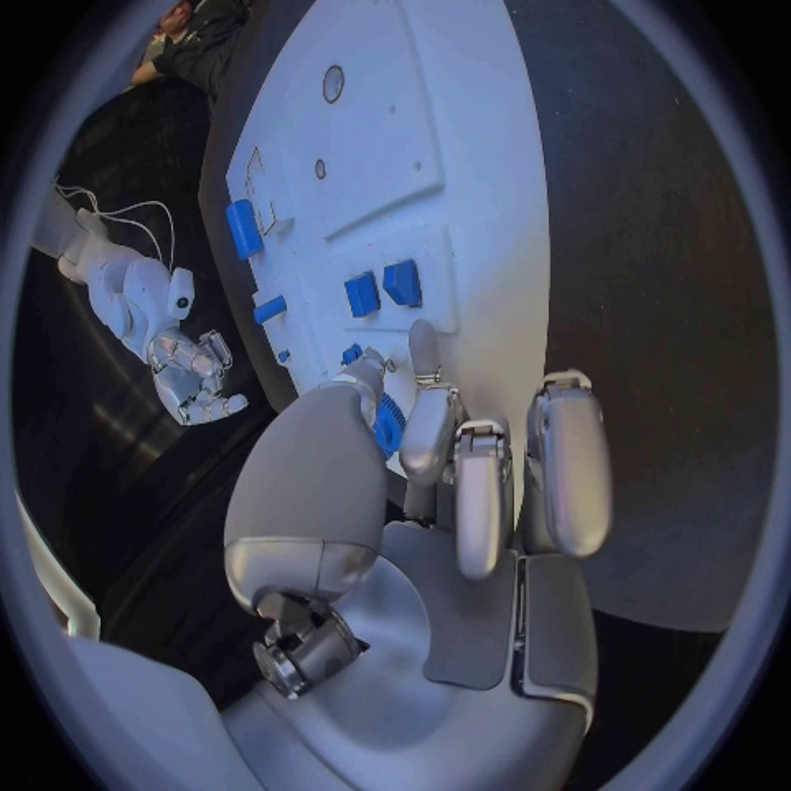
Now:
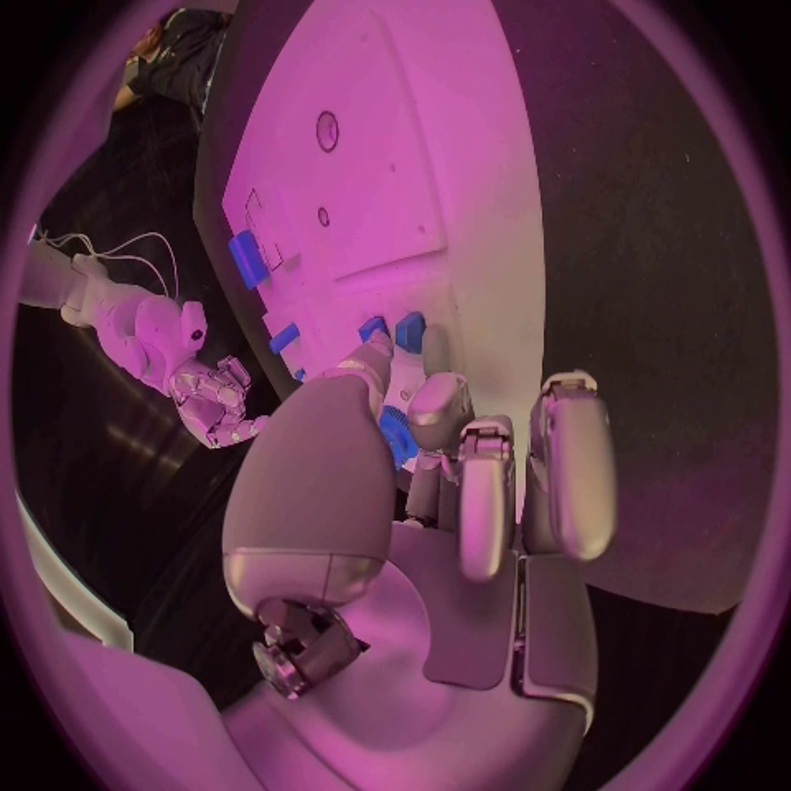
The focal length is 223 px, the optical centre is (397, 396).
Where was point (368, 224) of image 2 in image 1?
[364, 170]
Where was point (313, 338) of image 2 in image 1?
[300, 313]
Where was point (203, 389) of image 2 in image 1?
[180, 355]
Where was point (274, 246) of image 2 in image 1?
[269, 205]
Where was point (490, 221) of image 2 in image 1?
[490, 155]
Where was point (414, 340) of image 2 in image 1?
[404, 291]
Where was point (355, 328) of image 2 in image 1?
[343, 290]
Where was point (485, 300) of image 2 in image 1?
[485, 242]
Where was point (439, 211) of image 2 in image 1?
[437, 148]
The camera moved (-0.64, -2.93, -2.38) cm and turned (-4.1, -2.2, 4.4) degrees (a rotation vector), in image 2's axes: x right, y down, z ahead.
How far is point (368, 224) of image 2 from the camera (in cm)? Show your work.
Match in image 1: (364, 170)
Lens distortion: too large to triangulate
Depth ≈ 12.5 cm
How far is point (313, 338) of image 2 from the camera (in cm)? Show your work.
Match in image 1: (300, 313)
Lens distortion: too large to triangulate
Depth ≈ 26.0 cm
